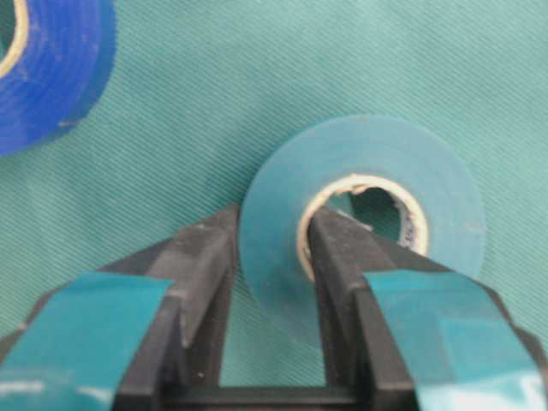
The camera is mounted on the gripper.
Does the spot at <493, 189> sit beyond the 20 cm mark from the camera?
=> No.
